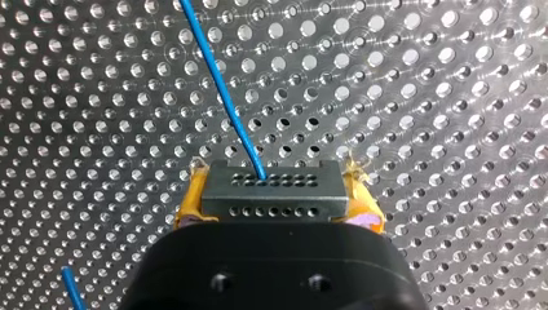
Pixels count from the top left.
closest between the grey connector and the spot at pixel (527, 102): The grey connector
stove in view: No
